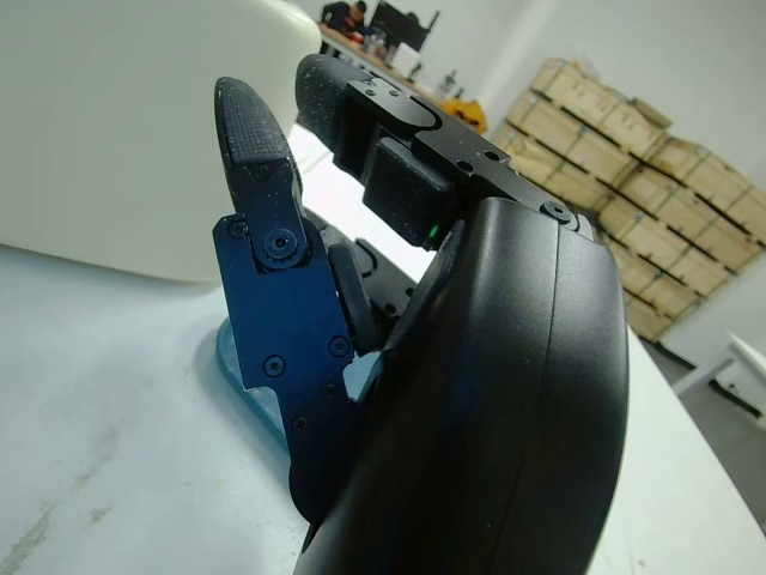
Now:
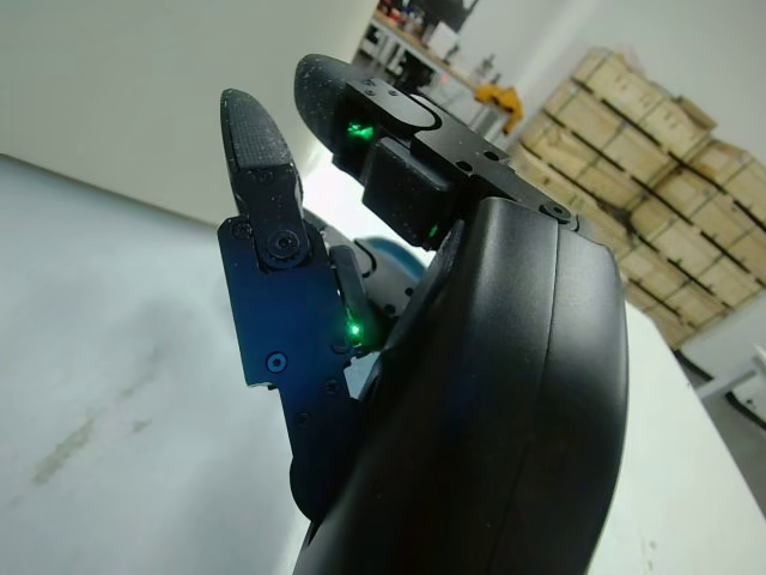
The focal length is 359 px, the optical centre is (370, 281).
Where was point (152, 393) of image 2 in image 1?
[111, 475]
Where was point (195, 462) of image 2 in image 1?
[160, 546]
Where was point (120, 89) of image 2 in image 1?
[63, 159]
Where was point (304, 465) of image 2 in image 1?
on the gripper
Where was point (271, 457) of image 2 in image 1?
[241, 524]
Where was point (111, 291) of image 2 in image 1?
[65, 367]
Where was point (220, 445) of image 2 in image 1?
[187, 522]
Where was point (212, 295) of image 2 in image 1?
[174, 357]
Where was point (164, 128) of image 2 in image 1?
[113, 193]
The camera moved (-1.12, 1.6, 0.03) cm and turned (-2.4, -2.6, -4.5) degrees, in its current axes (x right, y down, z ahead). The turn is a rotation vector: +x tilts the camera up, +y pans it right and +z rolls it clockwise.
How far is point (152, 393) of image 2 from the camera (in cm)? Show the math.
Match in image 1: (111, 475)
Lens distortion: small
Without the rotation = (111, 475) rotated by (2.4, 2.6, 4.5) degrees = (127, 431)
Disparity in y = 431 - 393 = 38 px
Pixels from centre = 431 - 281 = 150 px
Depth = (focal length * move down - pixels from centre * move ahead) / disparity = (359 * 1.6 - 150 * 0.03) / 38 = (574.4 - 4.5) / 38 = 569.9 / 38 = 15.0 cm
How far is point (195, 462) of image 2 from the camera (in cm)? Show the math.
Match in image 1: (160, 546)
Lens distortion: small
Without the rotation = (160, 546) rotated by (2.4, 2.6, 4.5) degrees = (168, 502)
Disparity in y = 502 - 462 = 40 px
Pixels from centre = 502 - 281 = 221 px
Depth = (focal length * move down - pixels from centre * move ahead) / disparity = (359 * 1.6 - 221 * 0.03) / 40 = (574.4 - 6.63) / 40 = 567.77 / 40 = 14.2 cm
